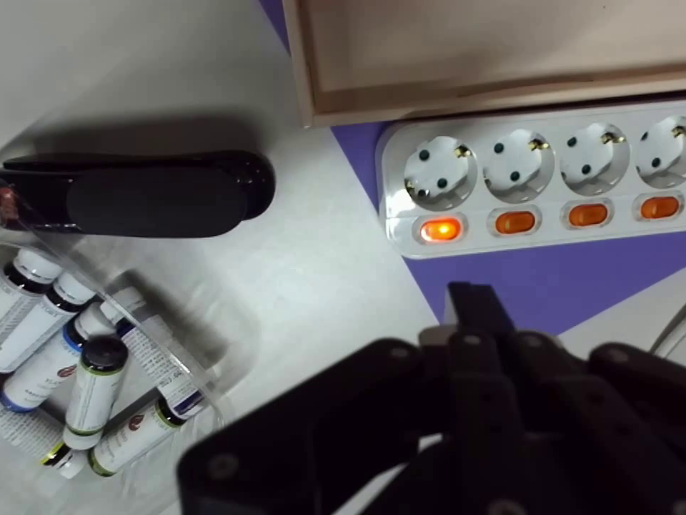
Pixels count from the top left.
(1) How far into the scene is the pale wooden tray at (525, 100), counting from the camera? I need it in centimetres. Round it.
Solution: 27 centimetres
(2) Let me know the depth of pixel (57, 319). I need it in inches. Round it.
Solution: 12 inches
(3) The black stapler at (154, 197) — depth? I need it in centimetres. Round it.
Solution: 25 centimetres
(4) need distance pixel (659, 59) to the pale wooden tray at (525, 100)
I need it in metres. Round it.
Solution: 0.09 metres
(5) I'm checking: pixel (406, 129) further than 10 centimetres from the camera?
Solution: yep
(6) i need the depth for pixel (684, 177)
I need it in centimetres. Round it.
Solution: 28 centimetres
